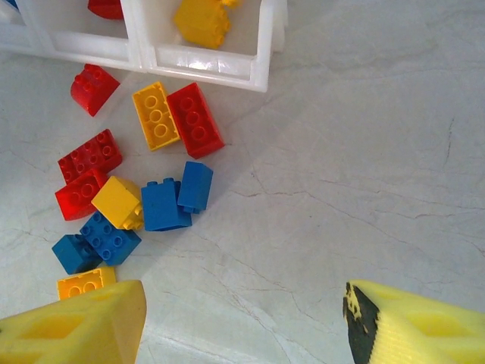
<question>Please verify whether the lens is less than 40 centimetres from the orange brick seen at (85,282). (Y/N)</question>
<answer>Y.</answer>
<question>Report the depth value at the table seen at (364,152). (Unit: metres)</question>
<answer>0.258 metres.</answer>
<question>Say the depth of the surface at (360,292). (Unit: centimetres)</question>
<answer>8.0 centimetres.</answer>
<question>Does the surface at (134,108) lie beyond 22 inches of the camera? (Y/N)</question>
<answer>N.</answer>
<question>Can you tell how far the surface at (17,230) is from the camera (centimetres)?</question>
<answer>32.0 centimetres.</answer>
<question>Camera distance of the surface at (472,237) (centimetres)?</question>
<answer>23.0 centimetres.</answer>
